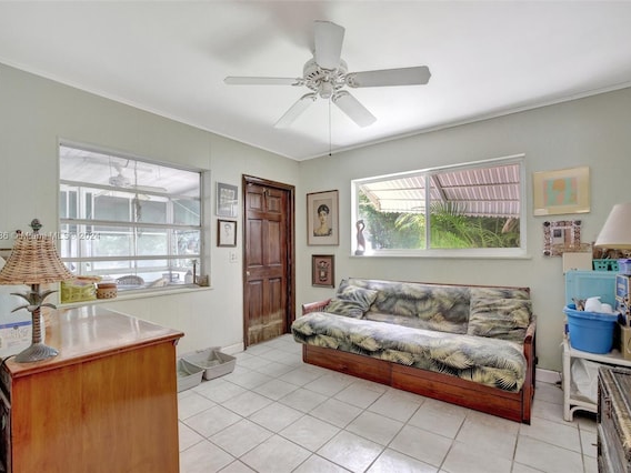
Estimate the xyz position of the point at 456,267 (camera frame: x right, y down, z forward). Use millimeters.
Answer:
(1506, 328, 3319)

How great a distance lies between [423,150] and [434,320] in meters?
1.89

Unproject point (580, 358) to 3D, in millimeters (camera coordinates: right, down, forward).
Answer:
(1888, 867, 2212)

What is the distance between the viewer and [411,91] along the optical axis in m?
2.60

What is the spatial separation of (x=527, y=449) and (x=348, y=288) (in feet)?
7.05

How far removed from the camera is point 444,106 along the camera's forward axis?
9.48 feet

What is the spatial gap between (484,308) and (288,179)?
2.95 metres

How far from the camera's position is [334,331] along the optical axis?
2959mm

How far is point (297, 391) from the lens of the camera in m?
2.68

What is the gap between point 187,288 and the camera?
3265 millimetres

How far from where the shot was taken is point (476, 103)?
285cm

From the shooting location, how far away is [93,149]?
2622 mm

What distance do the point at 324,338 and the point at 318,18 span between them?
256 cm

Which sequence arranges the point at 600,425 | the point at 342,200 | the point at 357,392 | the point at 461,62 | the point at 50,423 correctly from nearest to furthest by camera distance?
the point at 50,423
the point at 600,425
the point at 461,62
the point at 357,392
the point at 342,200

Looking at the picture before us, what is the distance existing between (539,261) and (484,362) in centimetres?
129

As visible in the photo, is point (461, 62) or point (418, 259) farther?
point (418, 259)

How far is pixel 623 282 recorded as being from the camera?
6.52ft

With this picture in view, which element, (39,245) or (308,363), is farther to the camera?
(308,363)

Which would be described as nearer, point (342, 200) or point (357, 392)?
point (357, 392)

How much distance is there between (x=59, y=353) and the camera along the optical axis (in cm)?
117

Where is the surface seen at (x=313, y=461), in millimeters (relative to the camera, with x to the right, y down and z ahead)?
(-11, 1323, 1812)

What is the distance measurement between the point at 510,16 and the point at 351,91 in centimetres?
119

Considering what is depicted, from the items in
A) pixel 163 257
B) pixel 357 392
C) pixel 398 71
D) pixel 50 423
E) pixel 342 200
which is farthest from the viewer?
pixel 342 200
